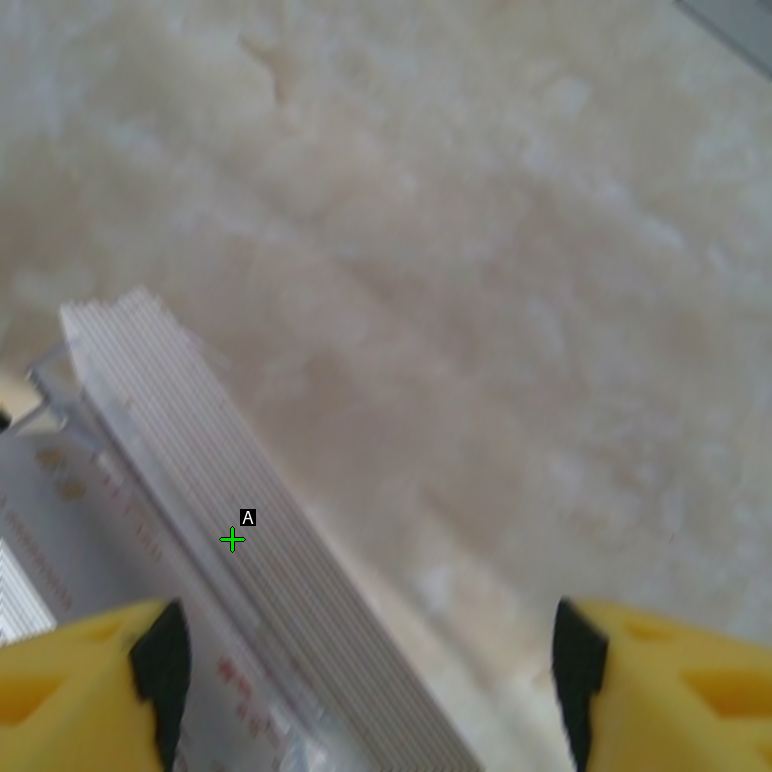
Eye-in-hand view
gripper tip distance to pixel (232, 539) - 1.0 inches
